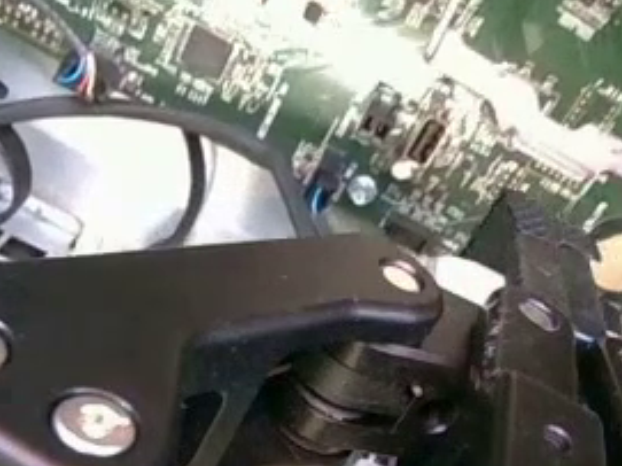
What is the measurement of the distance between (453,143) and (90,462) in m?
0.186

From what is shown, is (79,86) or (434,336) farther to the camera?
(79,86)

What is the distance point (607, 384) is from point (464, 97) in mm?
127

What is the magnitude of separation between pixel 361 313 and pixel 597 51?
5.61 inches

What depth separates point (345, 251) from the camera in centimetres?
11.5

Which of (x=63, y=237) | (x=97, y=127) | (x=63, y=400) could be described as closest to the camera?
(x=63, y=400)

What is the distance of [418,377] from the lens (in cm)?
11.1

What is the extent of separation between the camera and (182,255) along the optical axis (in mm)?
100

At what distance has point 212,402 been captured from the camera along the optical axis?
0.323ft

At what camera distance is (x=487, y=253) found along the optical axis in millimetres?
154

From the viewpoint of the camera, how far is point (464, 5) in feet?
0.734

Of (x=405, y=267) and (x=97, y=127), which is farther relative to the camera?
(x=97, y=127)

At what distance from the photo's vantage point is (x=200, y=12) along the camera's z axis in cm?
23.8

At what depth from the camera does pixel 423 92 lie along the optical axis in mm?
236

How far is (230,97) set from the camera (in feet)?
0.814

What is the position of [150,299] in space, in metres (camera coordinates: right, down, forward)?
(-0.015, 0.006, 0.090)

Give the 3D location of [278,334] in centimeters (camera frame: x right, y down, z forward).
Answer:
(-0.3, 1.1, 9.7)

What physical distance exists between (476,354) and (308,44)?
0.140m

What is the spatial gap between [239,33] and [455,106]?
2.25 inches

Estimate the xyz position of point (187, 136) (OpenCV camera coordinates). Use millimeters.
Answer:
(-32, -26, 259)

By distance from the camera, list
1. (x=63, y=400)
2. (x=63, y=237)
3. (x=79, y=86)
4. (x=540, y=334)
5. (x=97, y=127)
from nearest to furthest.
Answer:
(x=63, y=400), (x=540, y=334), (x=79, y=86), (x=97, y=127), (x=63, y=237)

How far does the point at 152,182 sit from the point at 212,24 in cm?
5.9

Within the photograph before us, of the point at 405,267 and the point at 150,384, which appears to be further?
the point at 405,267
